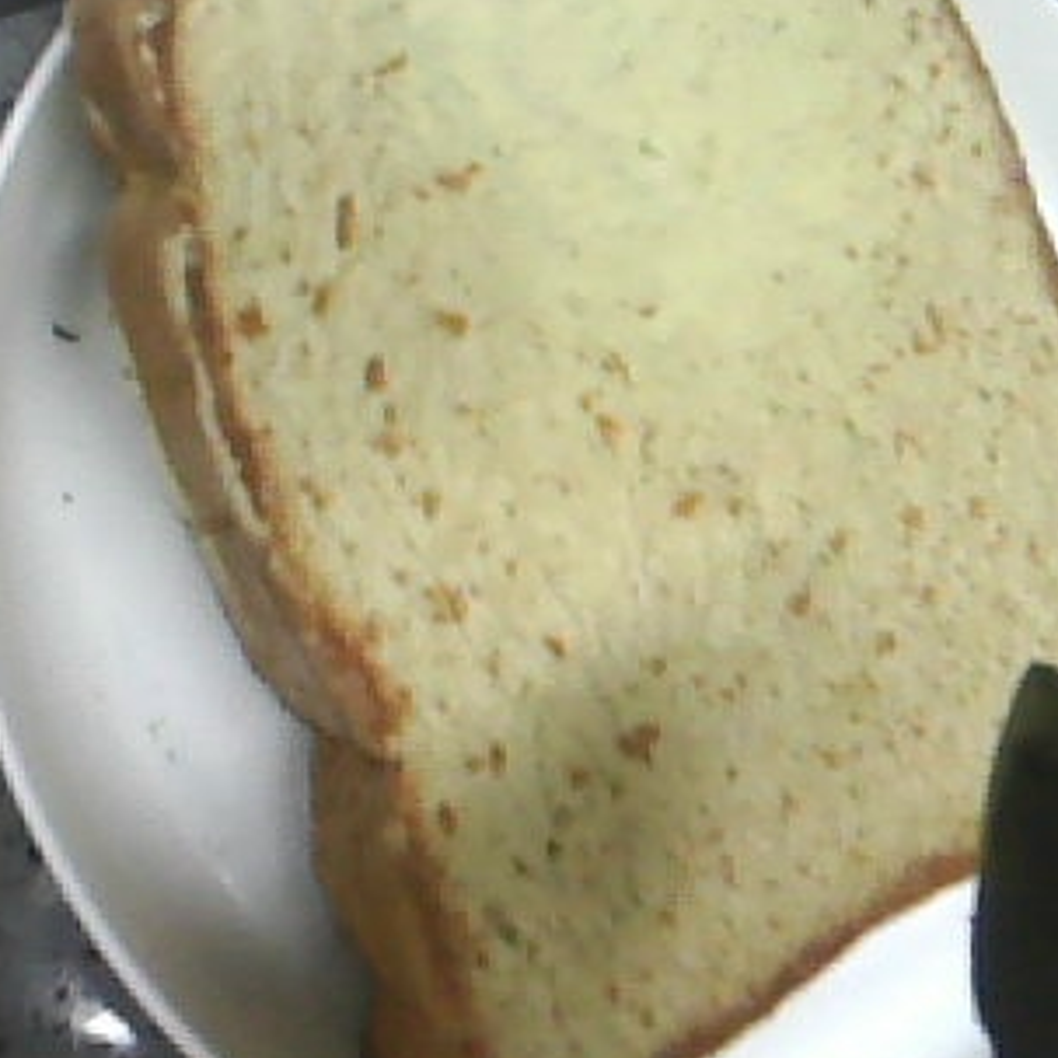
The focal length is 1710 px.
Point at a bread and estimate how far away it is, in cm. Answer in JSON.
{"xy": [598, 378], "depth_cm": 18.0}
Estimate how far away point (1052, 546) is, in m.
0.199
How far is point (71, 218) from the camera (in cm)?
19.4
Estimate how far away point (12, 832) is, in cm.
18.8
